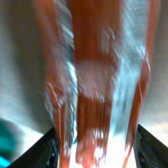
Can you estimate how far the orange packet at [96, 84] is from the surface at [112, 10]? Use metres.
Roughly 0.035 metres.
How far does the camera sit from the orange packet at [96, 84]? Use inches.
It's roughly 3.1 inches from the lens.
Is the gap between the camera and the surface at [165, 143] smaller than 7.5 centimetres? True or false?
False.
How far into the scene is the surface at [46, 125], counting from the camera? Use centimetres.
Approximately 9.3 centimetres.
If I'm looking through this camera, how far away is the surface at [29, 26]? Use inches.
It's roughly 2.7 inches from the lens.
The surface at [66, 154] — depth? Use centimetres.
The camera is 9.1 centimetres from the surface at [66, 154].
